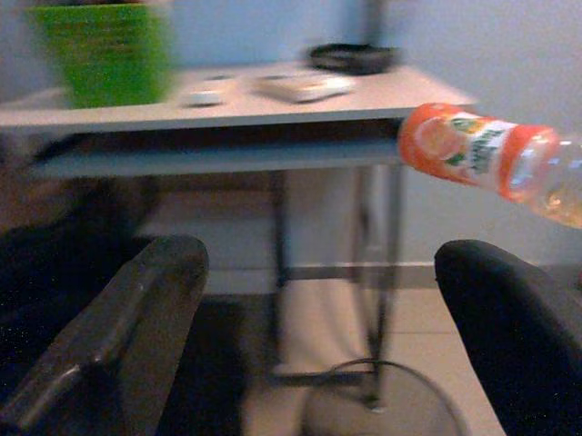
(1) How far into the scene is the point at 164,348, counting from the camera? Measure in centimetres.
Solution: Somewhere near 7.4 cm.
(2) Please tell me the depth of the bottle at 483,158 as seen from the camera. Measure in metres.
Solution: Close to 0.287 m.
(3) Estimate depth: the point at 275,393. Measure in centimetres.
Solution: About 86.7 cm.
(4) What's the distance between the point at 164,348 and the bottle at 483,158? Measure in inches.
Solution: 11.2 in or so.
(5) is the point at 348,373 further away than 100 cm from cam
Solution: no
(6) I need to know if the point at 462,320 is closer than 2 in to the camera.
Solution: no
